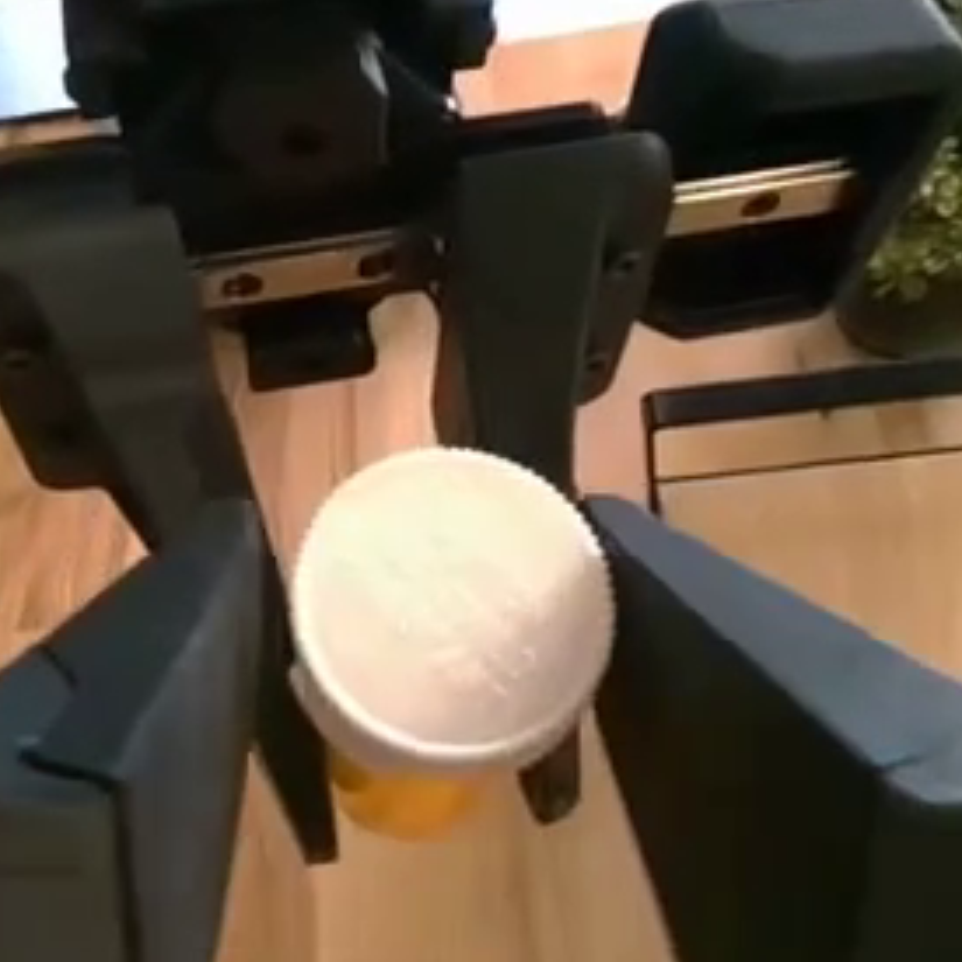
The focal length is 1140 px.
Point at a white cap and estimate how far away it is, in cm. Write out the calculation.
Position in the image: (453, 603)
Edge pixels: (453, 449), (453, 771)
Span in pixels = 771 - 449 = 322 px
Real span ≈ 2.6 cm
Depth = focal length × real span / span in pixels = 1140 × 2.6 / 322 = 9.2 cm
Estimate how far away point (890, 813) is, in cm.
5.9
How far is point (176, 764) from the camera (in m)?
0.07
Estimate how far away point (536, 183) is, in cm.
15.0
